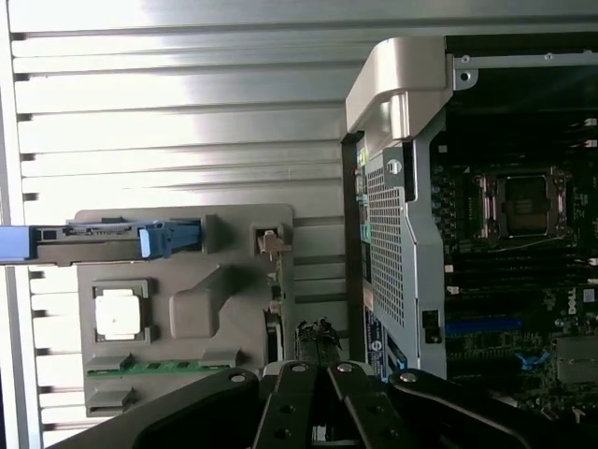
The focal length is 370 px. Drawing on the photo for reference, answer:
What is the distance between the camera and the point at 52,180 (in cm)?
36.9

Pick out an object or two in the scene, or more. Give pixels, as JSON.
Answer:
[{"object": "gpu", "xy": [272, 282]}]

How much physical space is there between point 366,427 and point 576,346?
0.400 m

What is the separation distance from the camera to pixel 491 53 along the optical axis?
20.9cm

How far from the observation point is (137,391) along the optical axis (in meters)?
0.373

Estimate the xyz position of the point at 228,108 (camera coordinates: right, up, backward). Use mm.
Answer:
(-70, 120, -369)

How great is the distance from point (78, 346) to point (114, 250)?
223 mm

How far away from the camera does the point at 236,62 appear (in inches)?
14.42

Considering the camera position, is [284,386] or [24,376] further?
[24,376]

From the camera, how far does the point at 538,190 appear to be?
0.361 m

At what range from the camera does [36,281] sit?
372mm

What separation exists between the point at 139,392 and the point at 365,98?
35.2 cm

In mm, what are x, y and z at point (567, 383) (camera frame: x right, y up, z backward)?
(276, -158, -372)

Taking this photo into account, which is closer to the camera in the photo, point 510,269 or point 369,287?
point 369,287

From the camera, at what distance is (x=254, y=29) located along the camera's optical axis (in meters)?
0.365

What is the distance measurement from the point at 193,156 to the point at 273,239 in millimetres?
168

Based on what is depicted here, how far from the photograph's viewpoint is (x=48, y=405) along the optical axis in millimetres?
378

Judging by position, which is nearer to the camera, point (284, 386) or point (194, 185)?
point (284, 386)
